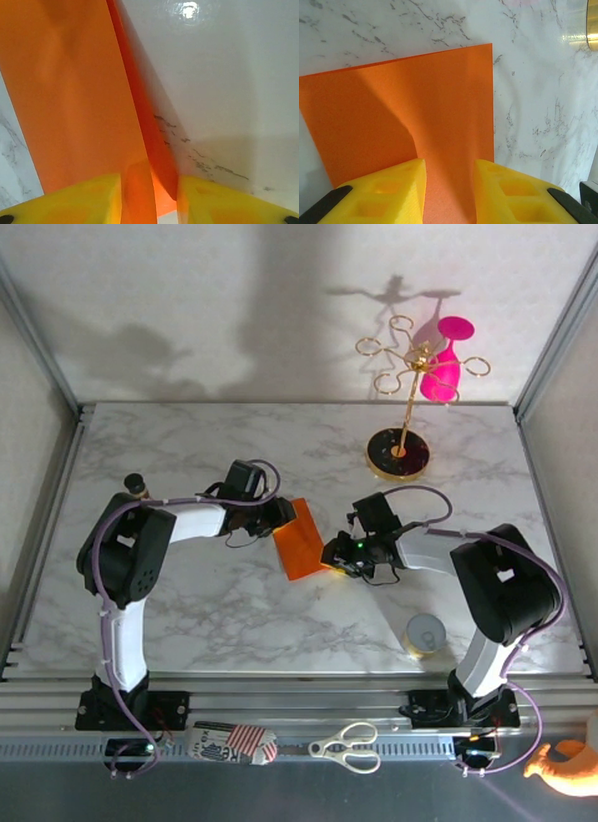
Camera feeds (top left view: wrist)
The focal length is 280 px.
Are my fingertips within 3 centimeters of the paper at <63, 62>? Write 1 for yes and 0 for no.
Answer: 0
